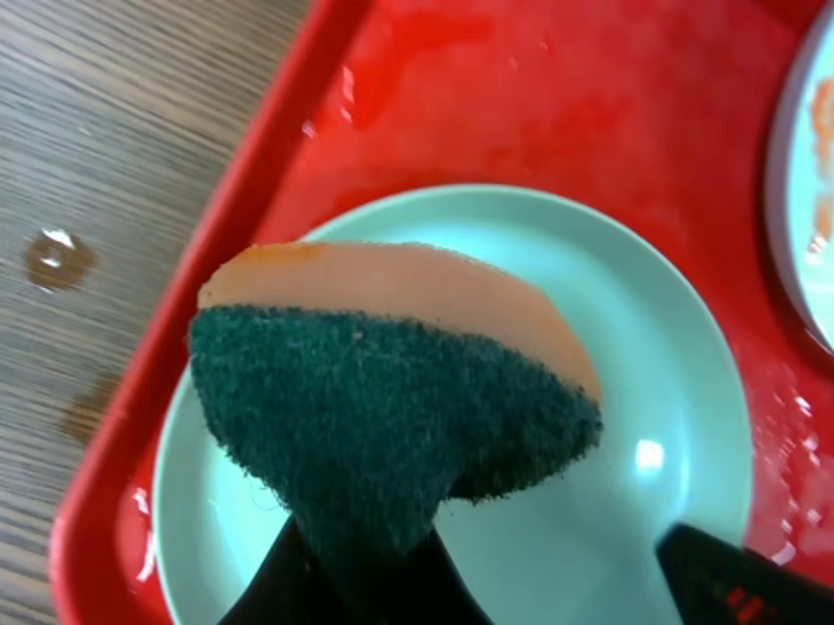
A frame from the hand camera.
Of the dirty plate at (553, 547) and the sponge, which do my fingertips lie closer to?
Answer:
the sponge
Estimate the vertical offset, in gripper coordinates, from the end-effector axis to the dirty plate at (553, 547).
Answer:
down by 8.7 cm
